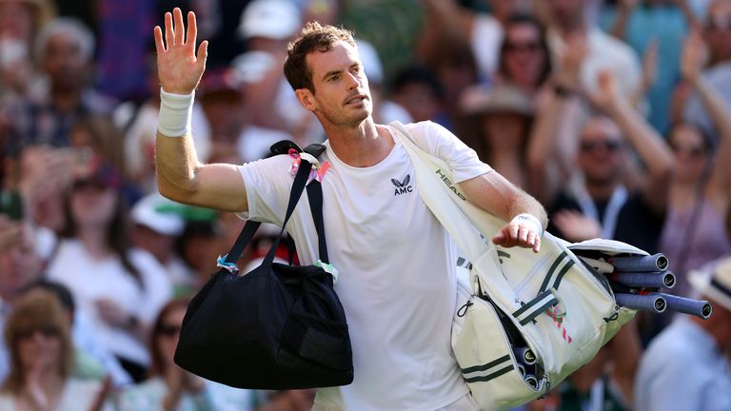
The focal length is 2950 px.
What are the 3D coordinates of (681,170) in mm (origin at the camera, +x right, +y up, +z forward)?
(2022, 222, 18875)

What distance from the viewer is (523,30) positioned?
20.6 meters

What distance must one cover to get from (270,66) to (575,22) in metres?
2.27

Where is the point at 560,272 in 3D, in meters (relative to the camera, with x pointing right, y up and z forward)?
(0.77, -0.27, 11.70)

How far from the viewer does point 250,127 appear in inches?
844

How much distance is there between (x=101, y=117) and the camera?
71.5ft

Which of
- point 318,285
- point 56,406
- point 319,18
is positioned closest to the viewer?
point 318,285

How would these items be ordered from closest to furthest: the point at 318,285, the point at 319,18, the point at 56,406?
1. the point at 318,285
2. the point at 56,406
3. the point at 319,18

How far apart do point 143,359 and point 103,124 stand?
11.5ft

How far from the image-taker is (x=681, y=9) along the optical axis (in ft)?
72.1

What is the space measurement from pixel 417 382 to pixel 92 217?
8.20 m

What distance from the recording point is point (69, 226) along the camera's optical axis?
64.4 ft

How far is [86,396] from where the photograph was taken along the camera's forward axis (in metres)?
17.4

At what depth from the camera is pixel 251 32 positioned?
73.4ft

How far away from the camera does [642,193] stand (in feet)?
61.0

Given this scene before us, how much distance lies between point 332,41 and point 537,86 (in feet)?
29.4

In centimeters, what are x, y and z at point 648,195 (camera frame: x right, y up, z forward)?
(177, 6, 1847)

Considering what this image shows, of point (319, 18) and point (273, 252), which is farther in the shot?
point (319, 18)

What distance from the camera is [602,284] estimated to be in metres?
11.7

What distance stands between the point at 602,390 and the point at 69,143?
21.3 feet

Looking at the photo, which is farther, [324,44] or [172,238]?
[172,238]

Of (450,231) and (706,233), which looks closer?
(450,231)

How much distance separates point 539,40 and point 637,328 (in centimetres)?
315
